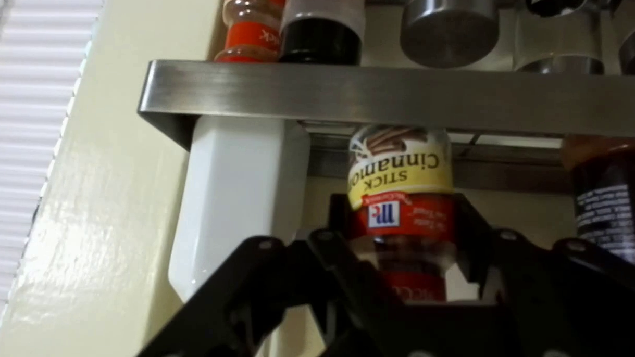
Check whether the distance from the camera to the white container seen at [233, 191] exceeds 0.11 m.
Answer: yes
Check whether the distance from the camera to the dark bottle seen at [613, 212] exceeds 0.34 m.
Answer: no
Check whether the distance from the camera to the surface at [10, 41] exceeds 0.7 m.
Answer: no
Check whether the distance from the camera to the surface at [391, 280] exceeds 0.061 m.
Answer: yes
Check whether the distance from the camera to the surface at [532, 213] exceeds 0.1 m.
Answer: yes
